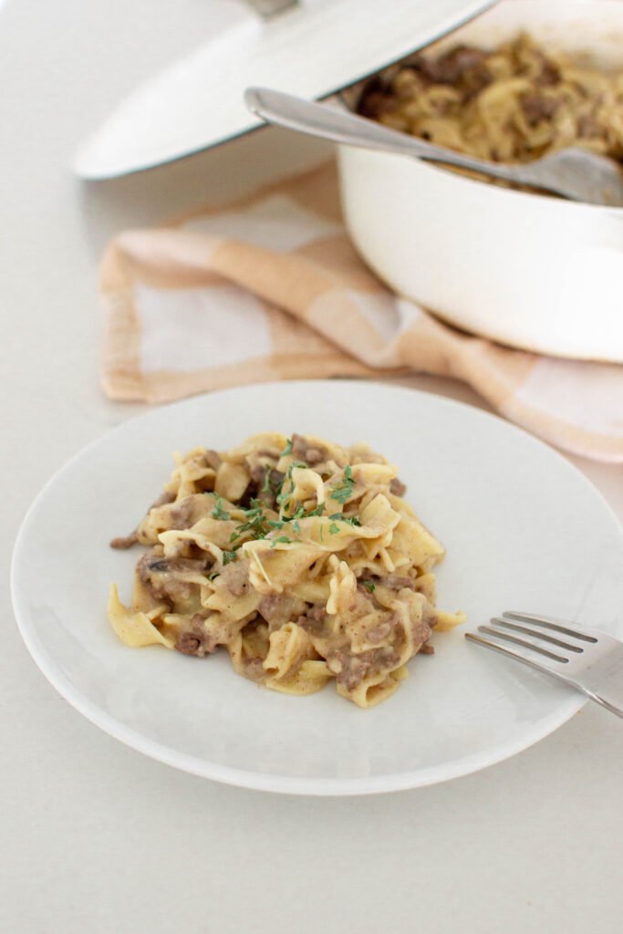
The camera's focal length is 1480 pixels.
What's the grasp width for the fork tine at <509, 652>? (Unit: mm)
3 millimeters.
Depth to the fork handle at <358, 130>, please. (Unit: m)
0.766 meters.
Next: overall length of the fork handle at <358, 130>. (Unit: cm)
14.8 centimeters.
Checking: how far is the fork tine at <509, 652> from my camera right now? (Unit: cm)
61.7 centimeters.
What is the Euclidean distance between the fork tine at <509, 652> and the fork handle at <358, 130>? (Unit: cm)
29.8 centimeters.
